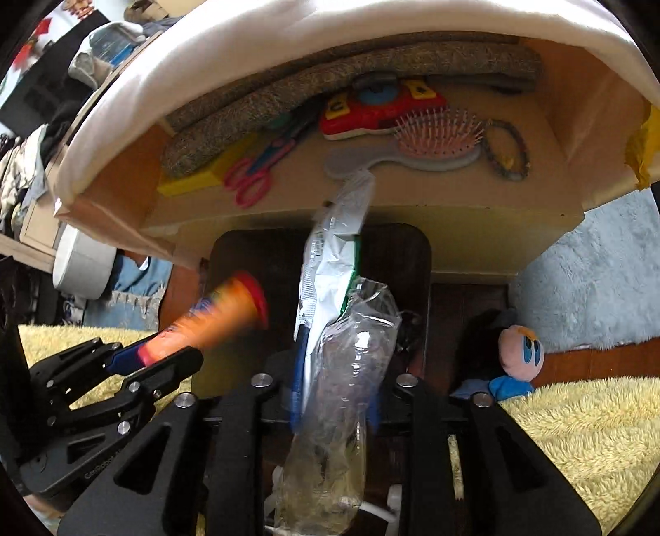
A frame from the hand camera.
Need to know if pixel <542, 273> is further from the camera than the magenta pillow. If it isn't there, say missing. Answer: missing
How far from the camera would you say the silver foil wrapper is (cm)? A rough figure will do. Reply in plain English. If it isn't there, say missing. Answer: Roughly 11 cm.
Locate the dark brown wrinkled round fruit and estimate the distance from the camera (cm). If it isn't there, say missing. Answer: missing
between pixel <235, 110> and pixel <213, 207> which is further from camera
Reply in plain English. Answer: Pixel <213, 207>, it's more distant.
